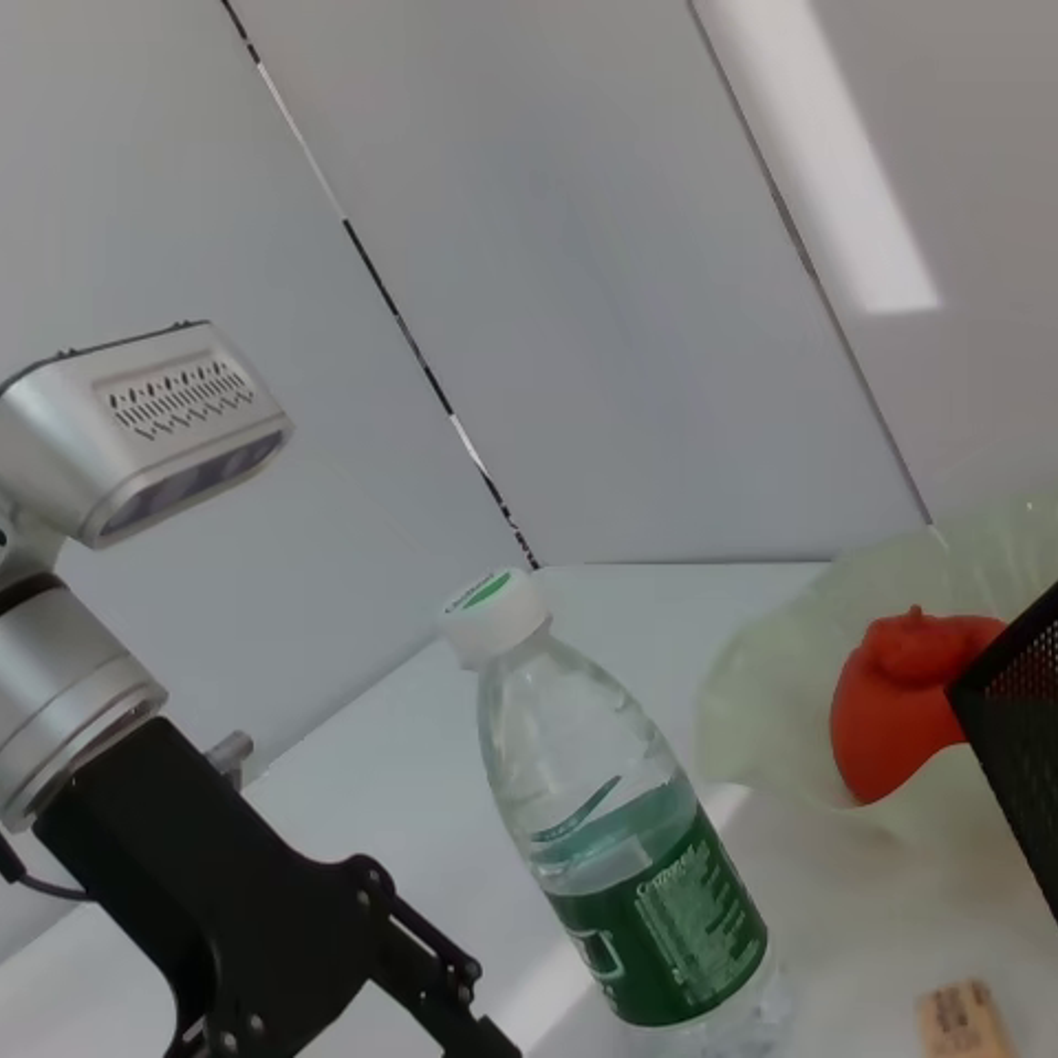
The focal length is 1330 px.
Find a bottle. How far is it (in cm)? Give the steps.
Position in the image: (613, 836)
Edges: (531, 868), (689, 781)
Apparent span = sqrt((689 - 531)**2 + (868 - 781)**2) = 180 px
Physical span ~ 5.8 cm
Depth = focal length * physical span / apparent span = 1330 * 5.8 / 180 = 42.9 cm
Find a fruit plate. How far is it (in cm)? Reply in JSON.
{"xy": [986, 560], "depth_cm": 58.5}
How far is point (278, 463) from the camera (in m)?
0.965
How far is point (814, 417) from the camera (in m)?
0.721
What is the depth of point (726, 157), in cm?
66.5
